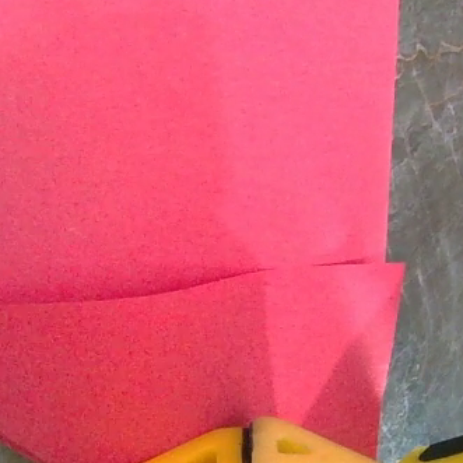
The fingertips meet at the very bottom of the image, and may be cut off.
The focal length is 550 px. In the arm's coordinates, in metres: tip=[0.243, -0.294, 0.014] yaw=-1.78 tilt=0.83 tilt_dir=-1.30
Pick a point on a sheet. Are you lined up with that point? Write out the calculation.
Sheet: at (105, 161)
Where the gripper would land if lowered straight down: (243, 443)
Offset right in the picture: about -0.024 m
Offset up in the picture: about 0.048 m
Picture right, in the arm's axes = (cos(yaw), sin(yaw)) = (cos(-1.78), sin(-1.78)) = (-0.208, -0.978)
Picture up, in the arm's axes = (-sin(yaw), cos(yaw)) = (0.978, -0.208)
Move = offset right * picture right + offset up * picture up = -0.024 * (-0.208, -0.978) + 0.048 * (0.978, -0.208) = (0.052, 0.013) m
Target = tip + move = (0.243, -0.294) + (0.052, 0.013) = (0.295, -0.281) m
Distance to move = sqrt(0.052^2 + 0.013^2) = 0.054 m
Lined up (within 0.02 m)? 0.054 >= 0.02, so no
